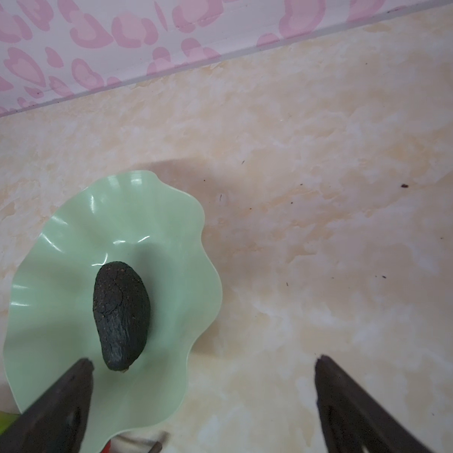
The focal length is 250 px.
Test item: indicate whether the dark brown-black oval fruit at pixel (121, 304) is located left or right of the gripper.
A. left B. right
A
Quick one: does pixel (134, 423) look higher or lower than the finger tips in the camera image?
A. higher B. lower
B
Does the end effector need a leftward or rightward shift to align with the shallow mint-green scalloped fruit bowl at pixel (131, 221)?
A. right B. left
B
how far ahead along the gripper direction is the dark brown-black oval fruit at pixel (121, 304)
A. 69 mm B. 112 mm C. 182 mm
B
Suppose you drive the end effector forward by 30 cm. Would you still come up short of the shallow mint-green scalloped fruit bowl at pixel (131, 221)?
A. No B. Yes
A
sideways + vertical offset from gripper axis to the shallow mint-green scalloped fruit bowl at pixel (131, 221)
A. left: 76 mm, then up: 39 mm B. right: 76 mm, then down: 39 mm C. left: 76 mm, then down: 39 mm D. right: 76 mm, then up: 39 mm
C
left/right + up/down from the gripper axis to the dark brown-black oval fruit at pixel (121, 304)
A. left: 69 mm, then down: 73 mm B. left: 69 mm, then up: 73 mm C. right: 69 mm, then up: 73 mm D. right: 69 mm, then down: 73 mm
A
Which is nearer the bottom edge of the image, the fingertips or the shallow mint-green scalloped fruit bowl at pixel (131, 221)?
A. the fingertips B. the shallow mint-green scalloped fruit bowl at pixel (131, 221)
A
